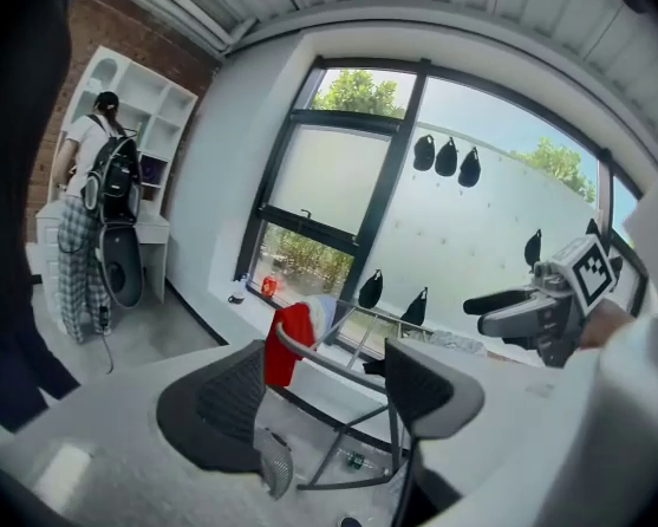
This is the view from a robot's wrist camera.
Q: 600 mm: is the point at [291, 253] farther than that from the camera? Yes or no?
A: yes
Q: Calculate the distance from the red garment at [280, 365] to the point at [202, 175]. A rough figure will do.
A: approximately 1549 mm
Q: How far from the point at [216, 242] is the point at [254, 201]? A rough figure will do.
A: approximately 436 mm
